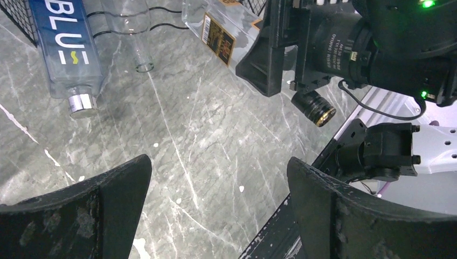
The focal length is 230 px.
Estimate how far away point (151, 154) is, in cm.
36.5
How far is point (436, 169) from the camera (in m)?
0.315
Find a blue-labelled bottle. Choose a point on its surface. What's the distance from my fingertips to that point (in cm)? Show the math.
Where the fingertips would meet: at (218, 158), depth ≈ 14.9 cm
Blue-labelled bottle: at (67, 48), depth ≈ 28.5 cm
Ahead = object depth - fingertip depth = 28.5 - 14.9 = 13.6 cm
Right of the fingertips ≈ -19.3 cm
Down from the fingertips ≈ -11.9 cm
Total distance = √(ahead² + right² + down²) = √(13.6² + (-19.3)² + (-11.9)²) = 26.4 cm
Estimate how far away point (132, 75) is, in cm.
38.1
